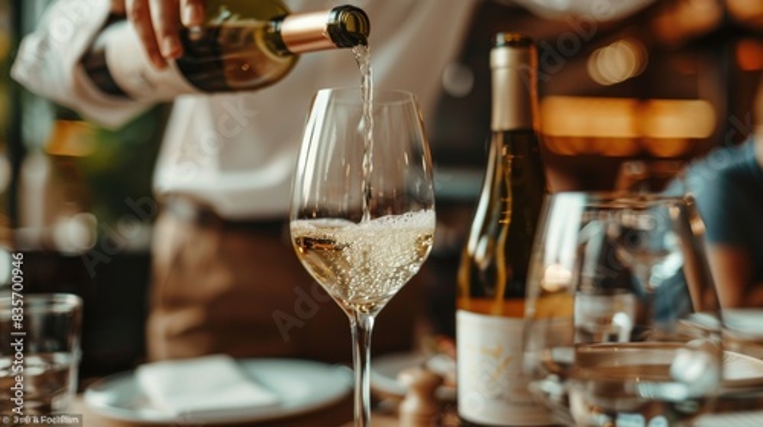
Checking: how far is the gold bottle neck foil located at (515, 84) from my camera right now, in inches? Approximately 39.1 in.
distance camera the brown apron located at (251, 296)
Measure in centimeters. Approximately 155.8 cm.
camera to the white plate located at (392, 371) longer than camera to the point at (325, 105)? Yep.
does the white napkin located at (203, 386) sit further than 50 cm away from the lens Yep.
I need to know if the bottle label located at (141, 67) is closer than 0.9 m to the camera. Nope.
